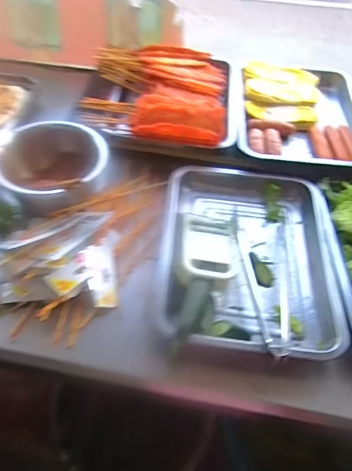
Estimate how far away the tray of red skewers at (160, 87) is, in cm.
90.9
